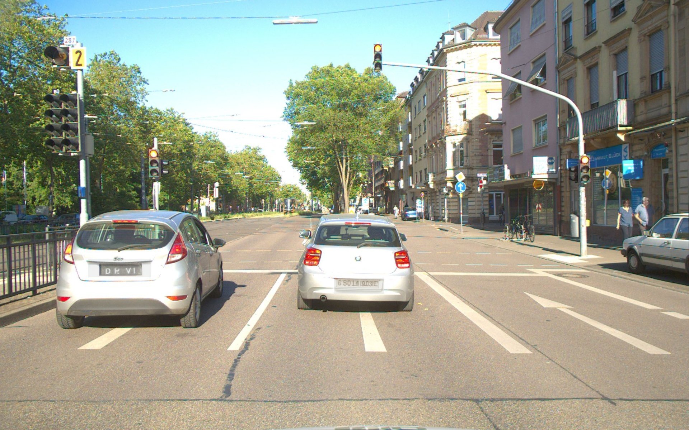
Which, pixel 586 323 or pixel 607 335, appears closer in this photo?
pixel 607 335

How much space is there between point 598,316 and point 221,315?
18.2 feet

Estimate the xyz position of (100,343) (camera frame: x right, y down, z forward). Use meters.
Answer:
(-2.79, 1.41, 6.48)

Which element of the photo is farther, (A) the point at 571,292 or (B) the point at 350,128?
(B) the point at 350,128

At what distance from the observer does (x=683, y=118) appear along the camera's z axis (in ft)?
60.8

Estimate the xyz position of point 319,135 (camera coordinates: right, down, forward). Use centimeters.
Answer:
(-347, -813, 6550)

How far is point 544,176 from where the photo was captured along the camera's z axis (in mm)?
28923

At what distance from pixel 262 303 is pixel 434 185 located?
53.3m

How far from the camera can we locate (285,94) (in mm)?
68474

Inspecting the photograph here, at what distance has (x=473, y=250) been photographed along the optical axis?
2127cm

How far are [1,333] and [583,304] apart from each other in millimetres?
8443

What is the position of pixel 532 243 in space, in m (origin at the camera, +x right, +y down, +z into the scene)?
(7.47, 1.26, 23.79)

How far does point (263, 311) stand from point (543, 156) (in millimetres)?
23440

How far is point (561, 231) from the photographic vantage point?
1127 inches

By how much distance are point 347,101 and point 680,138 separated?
156 ft

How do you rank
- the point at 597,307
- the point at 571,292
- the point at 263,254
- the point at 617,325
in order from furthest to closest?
the point at 263,254 > the point at 571,292 > the point at 597,307 > the point at 617,325

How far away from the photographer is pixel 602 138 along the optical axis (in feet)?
78.8

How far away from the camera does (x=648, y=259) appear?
13.6 metres

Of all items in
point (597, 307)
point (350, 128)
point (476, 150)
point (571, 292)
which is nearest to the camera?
point (597, 307)

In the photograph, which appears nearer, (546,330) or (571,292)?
(546,330)

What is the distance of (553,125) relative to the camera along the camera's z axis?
29.7 m

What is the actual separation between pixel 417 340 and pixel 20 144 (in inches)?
1780

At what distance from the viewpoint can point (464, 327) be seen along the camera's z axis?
7.69 m
